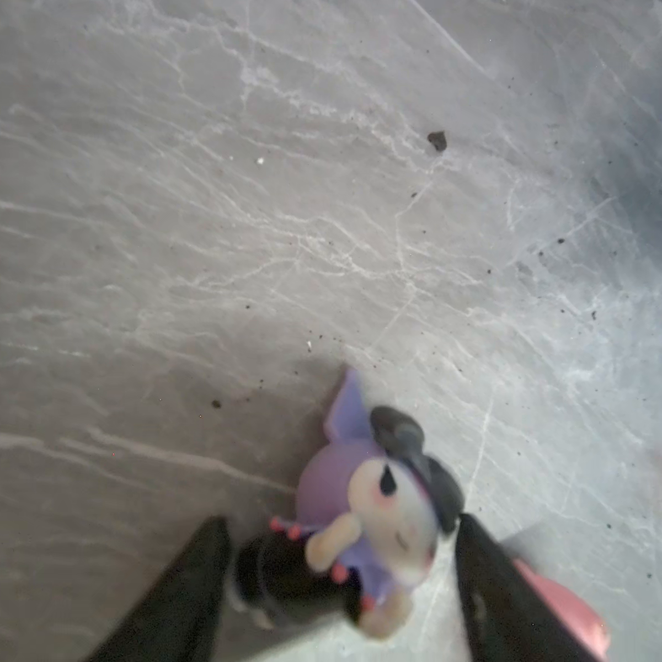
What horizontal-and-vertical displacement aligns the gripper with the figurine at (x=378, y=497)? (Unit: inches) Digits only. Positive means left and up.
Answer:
-0.3, 0.8
